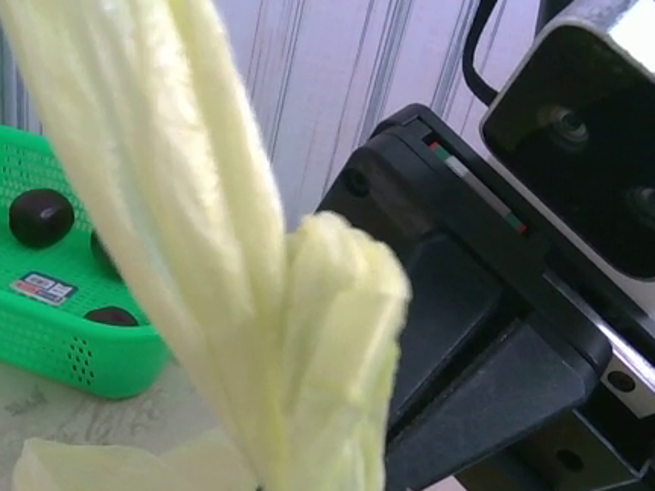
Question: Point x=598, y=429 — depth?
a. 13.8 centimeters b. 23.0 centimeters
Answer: a.

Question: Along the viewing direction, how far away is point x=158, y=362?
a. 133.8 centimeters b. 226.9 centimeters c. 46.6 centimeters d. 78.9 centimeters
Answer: c.

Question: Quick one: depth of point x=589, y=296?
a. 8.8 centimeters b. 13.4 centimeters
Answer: b.

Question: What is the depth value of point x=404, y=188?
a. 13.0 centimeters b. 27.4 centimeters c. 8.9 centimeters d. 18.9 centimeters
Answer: a.

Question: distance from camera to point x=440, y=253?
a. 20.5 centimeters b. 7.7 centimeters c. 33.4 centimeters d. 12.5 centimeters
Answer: d.

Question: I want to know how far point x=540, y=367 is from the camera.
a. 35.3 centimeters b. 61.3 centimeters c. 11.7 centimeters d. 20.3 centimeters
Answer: c.

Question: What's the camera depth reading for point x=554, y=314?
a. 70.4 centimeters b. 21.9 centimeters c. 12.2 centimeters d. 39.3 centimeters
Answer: c.

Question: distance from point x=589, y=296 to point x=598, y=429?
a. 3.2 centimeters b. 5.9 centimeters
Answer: a.

